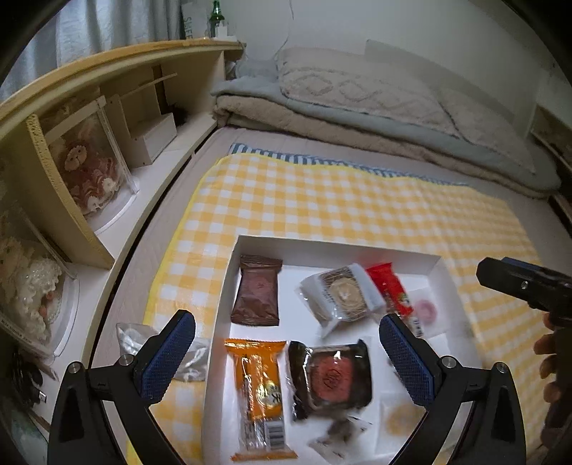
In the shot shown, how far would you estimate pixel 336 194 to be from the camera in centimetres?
40.6

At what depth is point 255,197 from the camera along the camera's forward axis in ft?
1.178

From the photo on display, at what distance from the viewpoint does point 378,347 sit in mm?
224

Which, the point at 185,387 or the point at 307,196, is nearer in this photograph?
the point at 185,387

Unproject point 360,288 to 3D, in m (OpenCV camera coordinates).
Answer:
(0.085, 0.044, 0.242)

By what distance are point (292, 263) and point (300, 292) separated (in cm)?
3.7

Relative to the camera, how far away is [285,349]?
214 millimetres

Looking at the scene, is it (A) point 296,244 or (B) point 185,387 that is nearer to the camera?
(B) point 185,387

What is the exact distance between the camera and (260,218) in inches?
13.22

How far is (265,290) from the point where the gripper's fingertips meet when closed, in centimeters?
12.0

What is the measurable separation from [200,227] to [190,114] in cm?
58.3

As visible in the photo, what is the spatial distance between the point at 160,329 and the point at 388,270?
0.283m

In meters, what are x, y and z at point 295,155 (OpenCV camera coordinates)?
(0.025, -0.235, 0.517)

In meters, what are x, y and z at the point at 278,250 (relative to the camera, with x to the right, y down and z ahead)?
(-0.008, 0.001, 0.258)

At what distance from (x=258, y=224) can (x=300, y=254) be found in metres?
0.100

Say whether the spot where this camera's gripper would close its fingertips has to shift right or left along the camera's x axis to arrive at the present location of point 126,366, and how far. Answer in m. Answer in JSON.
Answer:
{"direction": "left", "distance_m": 0.059}

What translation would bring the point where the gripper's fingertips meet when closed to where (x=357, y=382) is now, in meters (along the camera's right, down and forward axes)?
(0.066, 0.087, 0.041)

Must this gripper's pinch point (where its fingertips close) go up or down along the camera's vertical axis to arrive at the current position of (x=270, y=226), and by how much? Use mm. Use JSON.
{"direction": "up", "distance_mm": 70}

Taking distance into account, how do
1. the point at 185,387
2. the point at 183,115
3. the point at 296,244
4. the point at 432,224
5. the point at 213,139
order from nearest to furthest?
the point at 185,387, the point at 296,244, the point at 432,224, the point at 213,139, the point at 183,115

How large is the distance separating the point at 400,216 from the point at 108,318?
0.517 meters

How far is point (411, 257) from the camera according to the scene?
0.262 m

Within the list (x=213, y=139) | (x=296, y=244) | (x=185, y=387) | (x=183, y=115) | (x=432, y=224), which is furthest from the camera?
(x=183, y=115)

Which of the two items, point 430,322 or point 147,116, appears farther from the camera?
point 147,116

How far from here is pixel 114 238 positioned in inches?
10.62

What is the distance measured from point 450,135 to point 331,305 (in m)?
0.812

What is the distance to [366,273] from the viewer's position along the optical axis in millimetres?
259

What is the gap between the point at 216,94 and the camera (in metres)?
0.523
